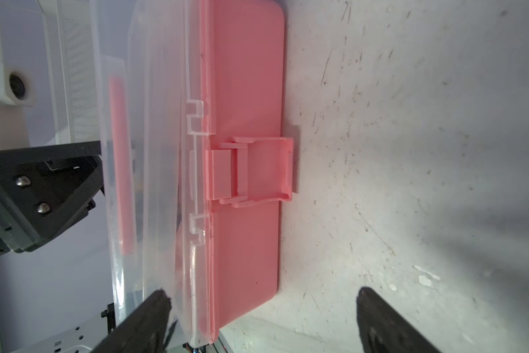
**Where is the pink toolbox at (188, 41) vertically relative to where my hand is pointing, in the wrist camera image (cm)?**
Up 9.5 cm.

**Does the pink toolbox lie on the left-hand or right-hand side of the gripper?**
Left.

**How deep is the pink toolbox relative to the fingertips, in the gripper's pointing direction (cm)?**
~8.0 cm.

